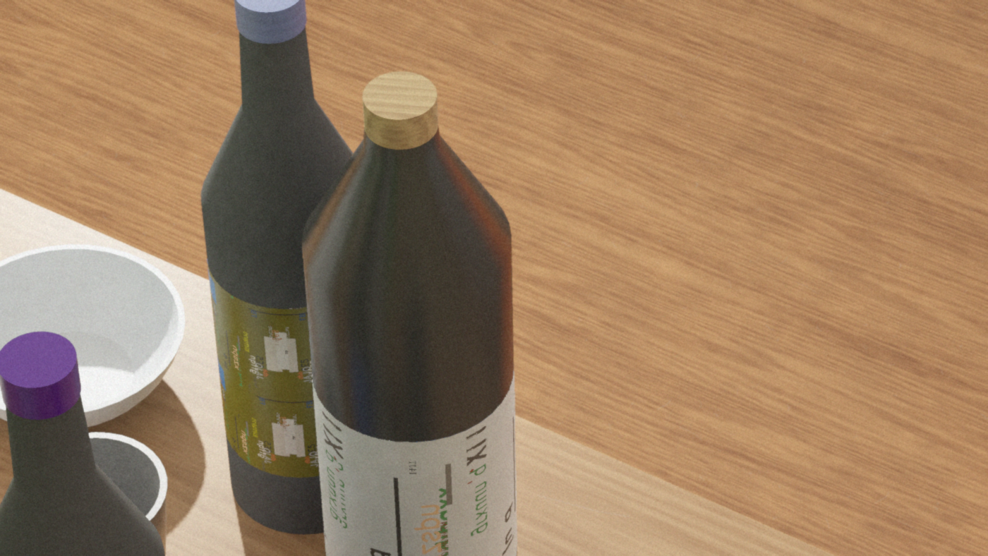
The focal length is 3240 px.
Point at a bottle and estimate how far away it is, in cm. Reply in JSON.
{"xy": [411, 342], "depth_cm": 133.8}
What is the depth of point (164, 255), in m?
2.92
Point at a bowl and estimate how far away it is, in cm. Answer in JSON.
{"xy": [98, 317], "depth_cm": 164.7}
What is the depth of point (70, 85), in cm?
309.0
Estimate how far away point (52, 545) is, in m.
1.25
